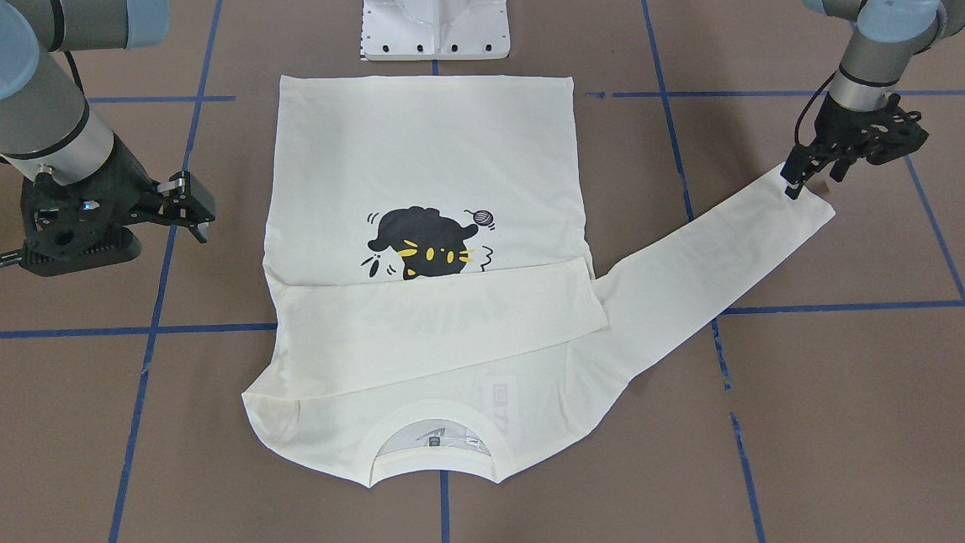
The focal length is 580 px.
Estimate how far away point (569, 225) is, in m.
0.902
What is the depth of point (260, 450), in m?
0.754
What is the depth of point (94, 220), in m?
0.461
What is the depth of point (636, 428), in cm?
78.4
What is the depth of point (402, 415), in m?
0.774
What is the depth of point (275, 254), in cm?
86.0
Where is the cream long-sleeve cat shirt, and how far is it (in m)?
(437, 294), 0.841 m
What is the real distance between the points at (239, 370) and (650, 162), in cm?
70.6
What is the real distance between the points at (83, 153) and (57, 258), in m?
0.085
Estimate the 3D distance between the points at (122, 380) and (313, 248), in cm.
30.4
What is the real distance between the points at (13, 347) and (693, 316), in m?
0.950
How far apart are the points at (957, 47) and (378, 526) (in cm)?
133.7
